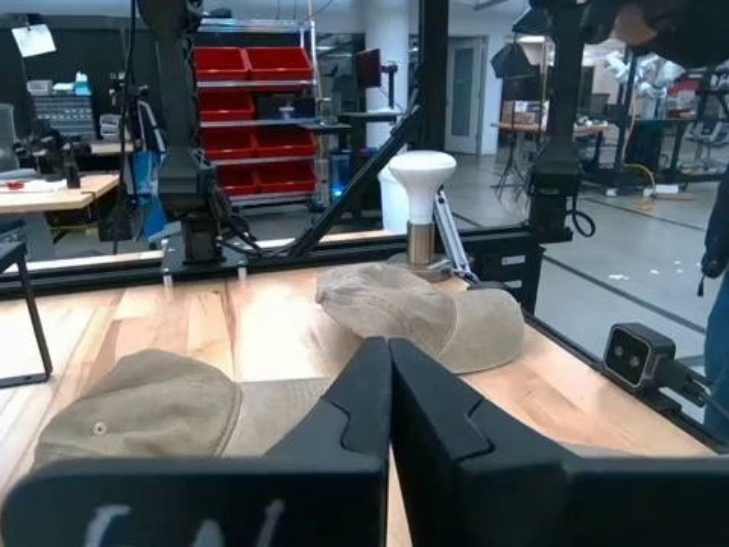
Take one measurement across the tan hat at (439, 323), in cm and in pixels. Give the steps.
Physical span: about 21.3 cm
Edge pixels: (316, 296), (520, 341)
Apparent span = sqrt((520 - 316)^2 + (341 - 296)^2) = 209 px
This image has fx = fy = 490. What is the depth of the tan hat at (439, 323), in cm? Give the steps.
Depth = focal length * physical span / apparent span = 490 * 21.3 / 209 = 49.9 cm
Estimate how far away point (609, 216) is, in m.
4.454
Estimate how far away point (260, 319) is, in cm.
60.2
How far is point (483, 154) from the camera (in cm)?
542.3
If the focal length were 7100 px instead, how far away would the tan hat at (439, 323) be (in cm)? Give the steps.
Depth = focal length * physical span / apparent span = 7100 * 21.3 / 209 = 723.6 cm
